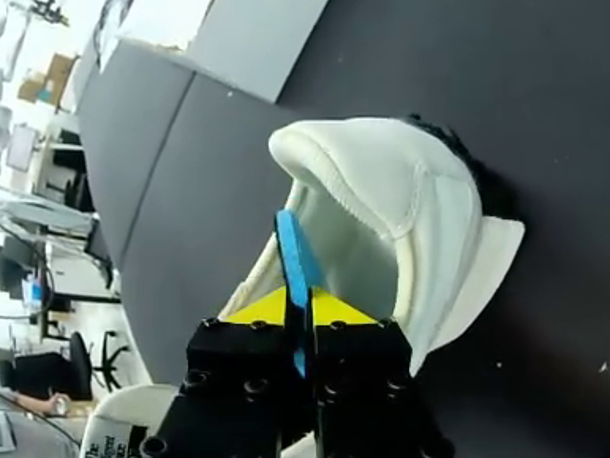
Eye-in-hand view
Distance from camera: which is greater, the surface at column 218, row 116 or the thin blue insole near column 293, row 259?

surface at column 218, row 116

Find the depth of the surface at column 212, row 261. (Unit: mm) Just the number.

317

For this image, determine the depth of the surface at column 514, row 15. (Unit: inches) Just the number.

5.8

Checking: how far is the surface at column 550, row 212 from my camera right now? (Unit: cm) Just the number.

13.7

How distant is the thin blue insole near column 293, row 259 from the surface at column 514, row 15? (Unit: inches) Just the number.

7.8

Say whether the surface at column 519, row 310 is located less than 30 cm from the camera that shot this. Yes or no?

Yes.

